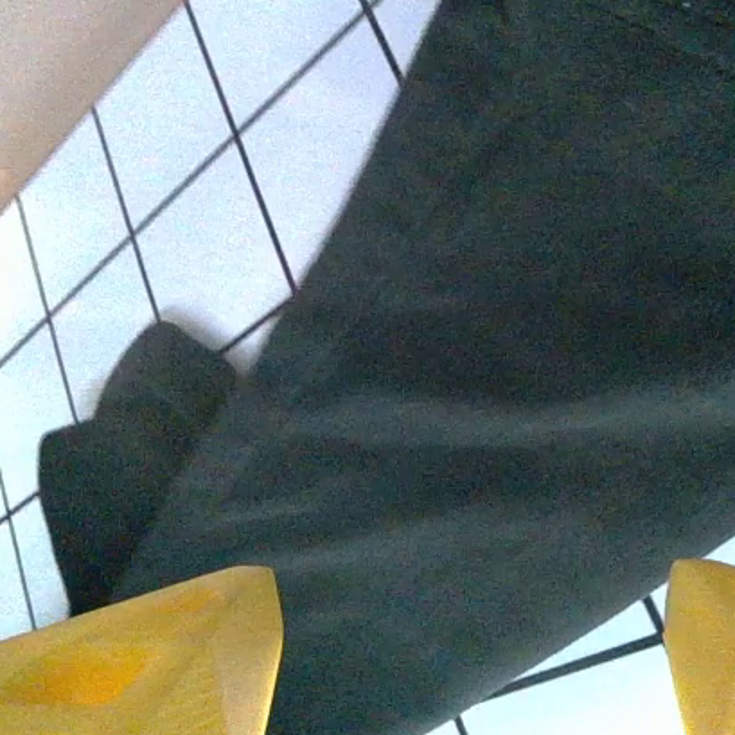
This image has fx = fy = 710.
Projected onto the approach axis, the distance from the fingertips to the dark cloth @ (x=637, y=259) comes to 13.6 cm.
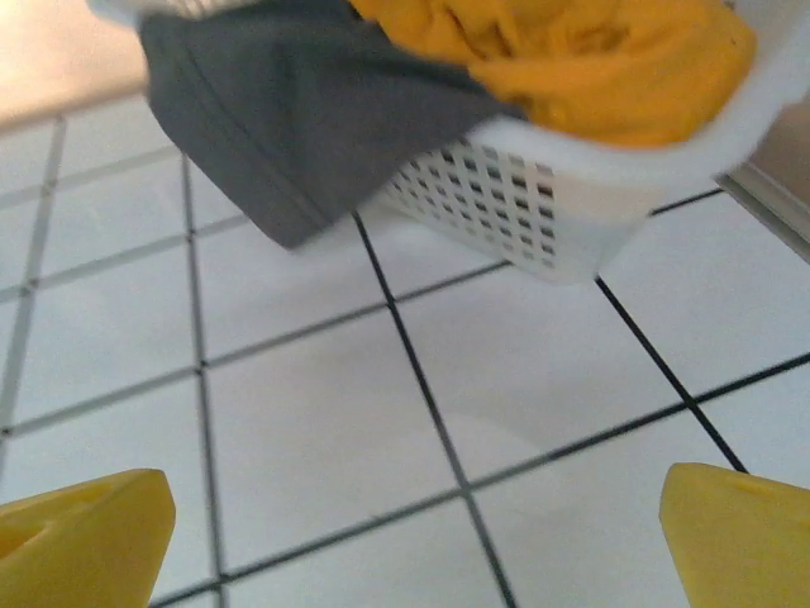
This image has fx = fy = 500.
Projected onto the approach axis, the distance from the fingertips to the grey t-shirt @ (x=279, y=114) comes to 11.1 cm.
